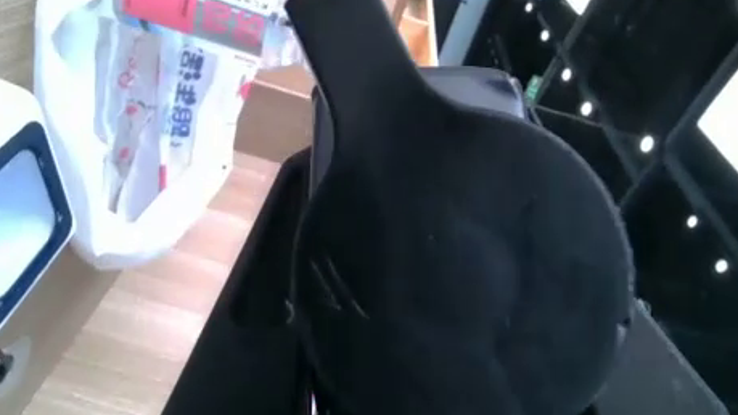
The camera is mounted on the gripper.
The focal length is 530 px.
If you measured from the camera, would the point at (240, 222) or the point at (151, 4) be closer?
the point at (151, 4)
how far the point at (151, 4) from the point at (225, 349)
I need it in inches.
around 13.0 inches
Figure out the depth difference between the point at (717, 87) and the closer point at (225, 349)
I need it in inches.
around 143.9 inches
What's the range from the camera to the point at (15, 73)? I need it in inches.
around 13.1 inches
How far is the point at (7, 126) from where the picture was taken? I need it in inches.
around 10.1 inches
